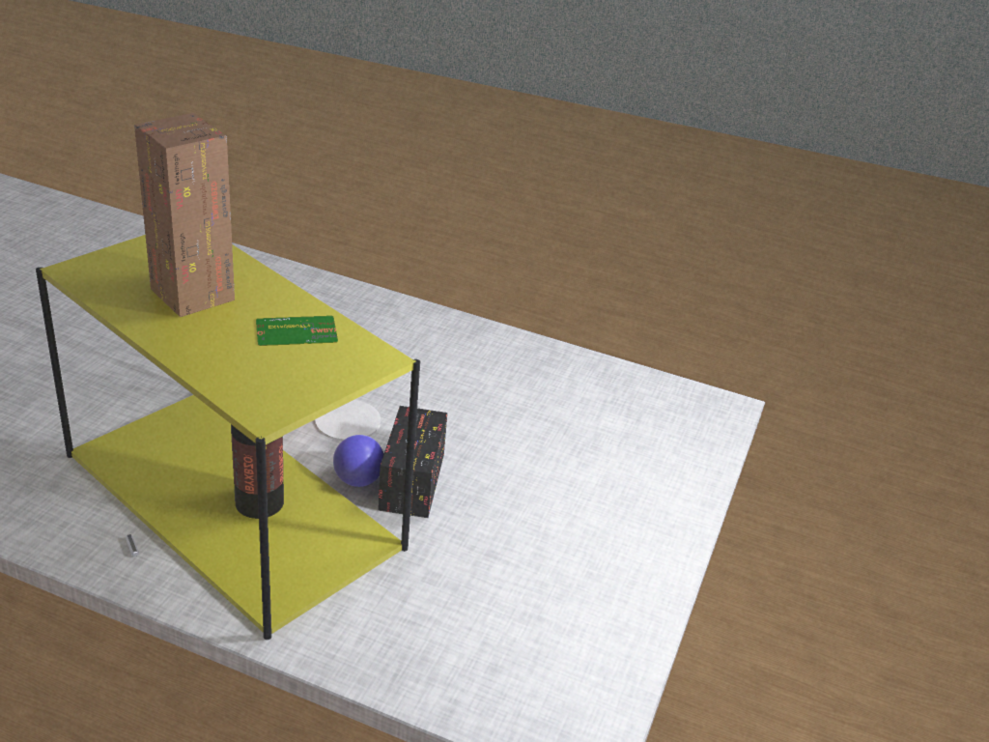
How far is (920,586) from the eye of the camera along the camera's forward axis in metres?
2.473

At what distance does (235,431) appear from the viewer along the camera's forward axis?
1279 millimetres

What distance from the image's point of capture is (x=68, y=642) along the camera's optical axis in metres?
2.127

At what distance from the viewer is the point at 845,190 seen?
166.49 inches

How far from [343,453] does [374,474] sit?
4.8cm

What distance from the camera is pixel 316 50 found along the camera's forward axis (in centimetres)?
495.4

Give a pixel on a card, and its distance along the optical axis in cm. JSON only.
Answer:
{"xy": [296, 330], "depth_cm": 120.7}

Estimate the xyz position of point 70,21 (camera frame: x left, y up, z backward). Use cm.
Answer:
(192.1, 158.0, -496.5)

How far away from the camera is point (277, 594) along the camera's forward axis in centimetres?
124.9

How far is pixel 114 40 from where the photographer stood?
190.03 inches

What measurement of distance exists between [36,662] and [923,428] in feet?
7.414

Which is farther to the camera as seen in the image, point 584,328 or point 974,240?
point 974,240

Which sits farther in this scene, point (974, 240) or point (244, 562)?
point (974, 240)

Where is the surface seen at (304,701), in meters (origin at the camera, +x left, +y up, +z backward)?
(0.357, -0.622, -2.064)

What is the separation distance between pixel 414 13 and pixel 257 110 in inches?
34.44

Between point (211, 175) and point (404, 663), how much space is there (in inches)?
22.10

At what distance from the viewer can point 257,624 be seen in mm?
1216

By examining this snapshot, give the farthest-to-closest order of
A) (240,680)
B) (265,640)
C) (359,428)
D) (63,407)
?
(240,680), (359,428), (63,407), (265,640)
